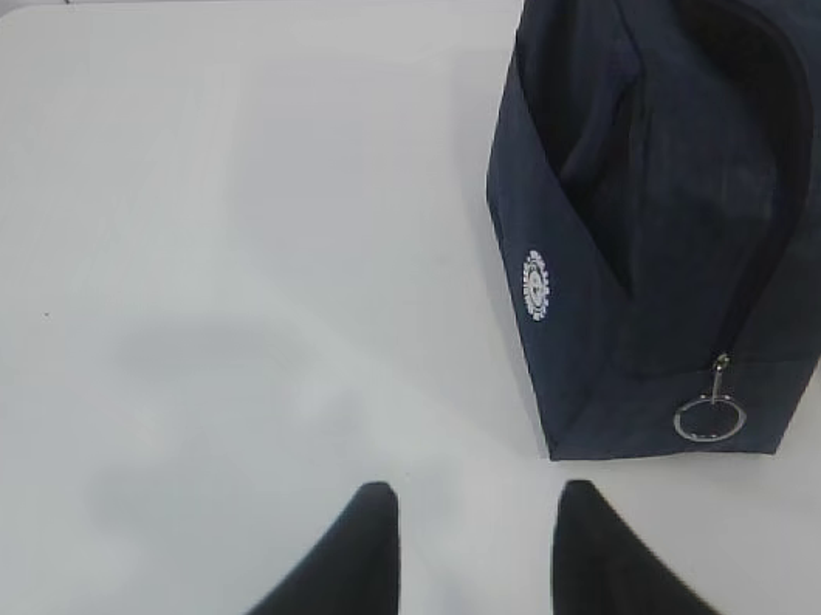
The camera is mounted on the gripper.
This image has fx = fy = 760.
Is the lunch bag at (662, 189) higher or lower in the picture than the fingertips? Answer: higher
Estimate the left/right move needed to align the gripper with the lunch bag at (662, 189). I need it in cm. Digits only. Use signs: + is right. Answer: +6.5
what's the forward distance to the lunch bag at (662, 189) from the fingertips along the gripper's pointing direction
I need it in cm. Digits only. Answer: 15.8
